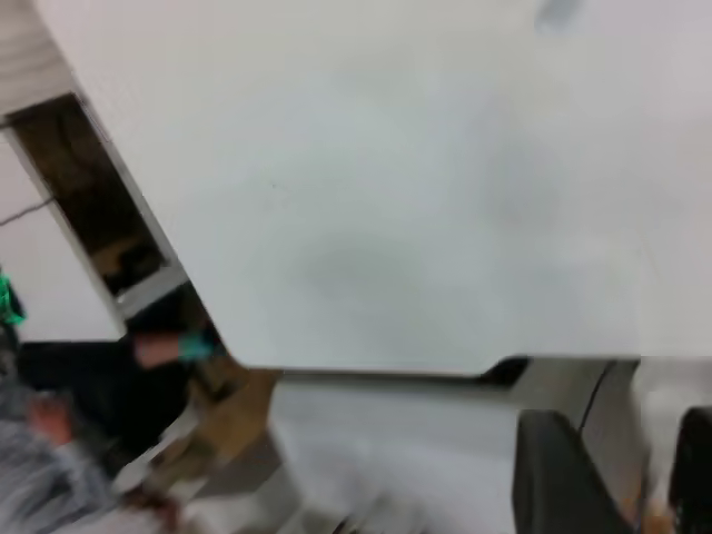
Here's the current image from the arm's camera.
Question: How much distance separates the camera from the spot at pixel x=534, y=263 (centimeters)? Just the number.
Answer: 55.4

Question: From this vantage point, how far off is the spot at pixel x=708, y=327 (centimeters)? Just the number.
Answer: 49.3

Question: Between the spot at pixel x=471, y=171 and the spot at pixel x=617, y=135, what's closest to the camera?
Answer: spot at pixel x=617, y=135

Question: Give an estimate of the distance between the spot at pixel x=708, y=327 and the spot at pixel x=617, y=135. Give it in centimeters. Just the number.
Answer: 15.8

